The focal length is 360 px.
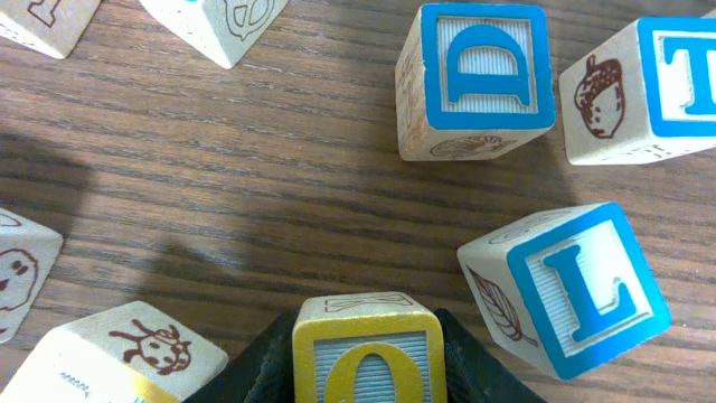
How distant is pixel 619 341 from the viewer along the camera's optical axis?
0.08 m

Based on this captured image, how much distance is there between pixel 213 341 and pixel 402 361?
0.05 m

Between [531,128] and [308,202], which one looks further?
[308,202]

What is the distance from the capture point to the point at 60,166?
0.10 m

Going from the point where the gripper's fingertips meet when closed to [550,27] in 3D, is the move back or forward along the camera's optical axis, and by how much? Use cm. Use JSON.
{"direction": "forward", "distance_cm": 2.2}

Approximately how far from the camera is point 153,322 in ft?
0.29

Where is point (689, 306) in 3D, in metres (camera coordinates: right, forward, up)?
(0.102, 0.111, -0.032)

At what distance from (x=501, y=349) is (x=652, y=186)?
7.1 centimetres

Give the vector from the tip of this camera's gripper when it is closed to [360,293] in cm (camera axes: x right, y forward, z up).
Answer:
(0.1, 0.7, 0.8)

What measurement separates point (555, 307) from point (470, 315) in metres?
0.03

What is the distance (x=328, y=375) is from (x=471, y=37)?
0.259ft

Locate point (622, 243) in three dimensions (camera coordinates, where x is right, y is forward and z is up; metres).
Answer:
(0.057, 0.079, -0.009)

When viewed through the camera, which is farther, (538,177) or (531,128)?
(538,177)

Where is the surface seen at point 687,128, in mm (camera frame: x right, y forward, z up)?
(76, 84, 17)

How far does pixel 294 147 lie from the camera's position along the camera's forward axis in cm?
10.5

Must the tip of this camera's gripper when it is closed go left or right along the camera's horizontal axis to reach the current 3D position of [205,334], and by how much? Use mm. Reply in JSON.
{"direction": "left", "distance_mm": 41}

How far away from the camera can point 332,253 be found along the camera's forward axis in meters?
0.10

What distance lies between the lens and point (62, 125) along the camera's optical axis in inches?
3.91

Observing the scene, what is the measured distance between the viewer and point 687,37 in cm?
8.7

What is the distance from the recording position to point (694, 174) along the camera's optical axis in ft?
0.38

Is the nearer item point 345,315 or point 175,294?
point 345,315

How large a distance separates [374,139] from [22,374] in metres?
0.09

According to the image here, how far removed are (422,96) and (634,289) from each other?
0.06 m

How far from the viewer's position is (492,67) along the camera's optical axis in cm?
8.1

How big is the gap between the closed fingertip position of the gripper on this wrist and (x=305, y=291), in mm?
18
